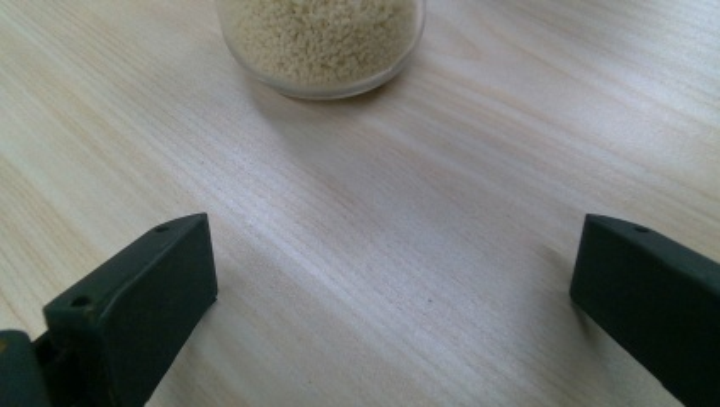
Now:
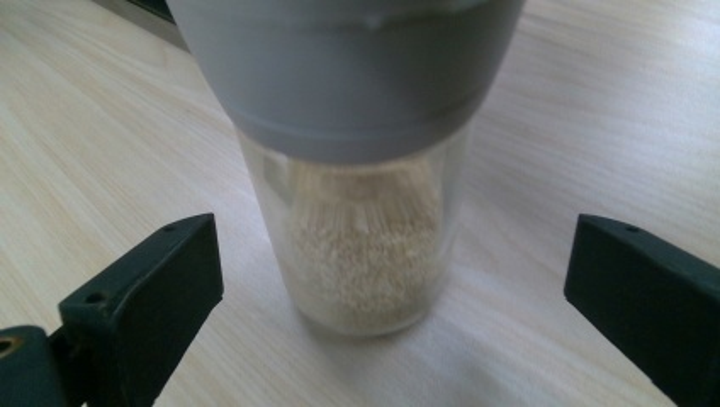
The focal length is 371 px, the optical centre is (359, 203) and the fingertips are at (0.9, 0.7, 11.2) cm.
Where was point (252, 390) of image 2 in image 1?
[186, 163]
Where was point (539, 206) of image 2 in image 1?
[533, 5]
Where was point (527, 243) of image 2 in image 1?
[515, 36]
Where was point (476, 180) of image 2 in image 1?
out of view
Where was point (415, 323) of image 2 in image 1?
[376, 93]
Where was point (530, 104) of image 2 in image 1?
out of view
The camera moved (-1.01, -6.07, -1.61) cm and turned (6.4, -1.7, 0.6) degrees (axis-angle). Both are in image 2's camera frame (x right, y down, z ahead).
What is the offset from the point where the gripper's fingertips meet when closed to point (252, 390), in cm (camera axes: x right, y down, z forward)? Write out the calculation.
Match in image 1: (186, 163)
Lens distortion: small
Without the rotation = (186, 163) rotated by (-6.4, 1.7, -0.6) degrees = (200, 207)
Parallax in y = 207 − 390 = -183 px
Pixels from centre = 207 − 203 = 4 px
Depth = (focal length × move down − pixels from centre × move ahead) / parallax = (371 × (-6.07) − 4 × (-1.61)) / (-183) = (-2251.97 − (-6.44)) / (-183) = -2245.53 / (-183) = 12.3 cm
Right of the camera ≈ -3.6 cm
Down from the camera ≈ 6.4 cm
Offset = (right, down, depth) − fingertips = (-3.6, 6.4, 12.3) − (0.9, 0.7, 11.2) = (-4.5, 5.7, 1.1) cm
Between the fingers? no
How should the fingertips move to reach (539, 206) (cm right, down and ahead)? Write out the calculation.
Match in image 1: (533, 5)
Lens distortion: small
Without the rotation = (533, 5) rotated by (-6.4, 1.7, -0.6) degrees = (535, 51)
Parallax in y = 51 − 206 = -155 px
Pixels from centre = 51 − 203 = -152 px
Depth = (focal length × move down − pixels from centre × move ahead) / parallax = (371 × (-6.07) − (-152) × (-1.61)) / (-155) = (-2251.97 − 244.72) / (-155) = -2496.69 / (-155) = 16.1 cm
Right of the camera = (x − centre x) × depth / focal length = (539 − 359) × 16.1 / 371 = 7.8 cm
Down from the camera = (y − centre y) × depth / focal length = (206 − 203) × 16.1 / 371 = 0.1 cm
Offset = (right, down, depth) − fingertips = (7.8, 0.1, 16.1) − (0.9, 0.7, 11.2) = (6.9, -0.6, 4.9) cm
Between the fingers? no
